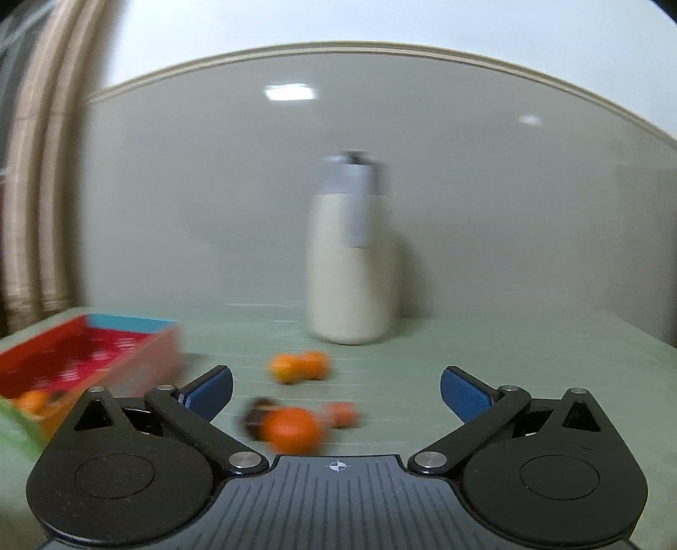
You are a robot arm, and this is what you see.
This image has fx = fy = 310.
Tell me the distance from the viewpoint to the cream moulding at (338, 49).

49.6 centimetres

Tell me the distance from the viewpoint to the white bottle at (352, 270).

41.6 centimetres

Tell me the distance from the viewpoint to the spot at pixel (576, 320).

50.2 centimetres

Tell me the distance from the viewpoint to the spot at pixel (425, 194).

54.5 centimetres

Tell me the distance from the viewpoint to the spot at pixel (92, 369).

30.3 centimetres

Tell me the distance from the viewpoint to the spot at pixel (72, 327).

31.7 centimetres

